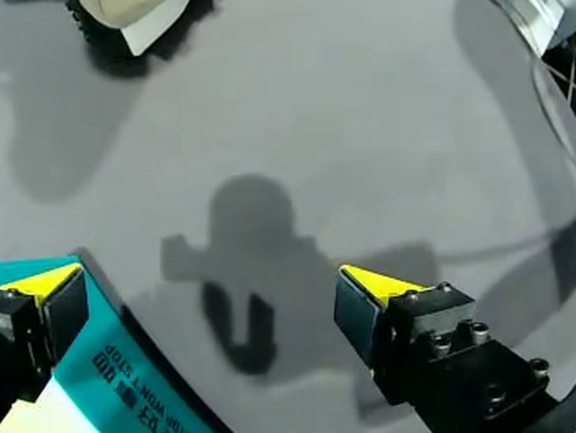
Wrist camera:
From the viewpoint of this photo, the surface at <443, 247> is 33 centimetres away.
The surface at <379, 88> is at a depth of 33 centimetres.
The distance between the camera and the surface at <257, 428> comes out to 29 centimetres.
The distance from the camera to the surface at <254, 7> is 31 centimetres.
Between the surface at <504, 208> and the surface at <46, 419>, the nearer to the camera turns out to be the surface at <46, 419>.
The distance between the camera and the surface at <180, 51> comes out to 29 centimetres.
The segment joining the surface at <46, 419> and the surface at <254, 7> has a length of 39 centimetres.
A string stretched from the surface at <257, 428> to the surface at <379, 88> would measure 35 centimetres.
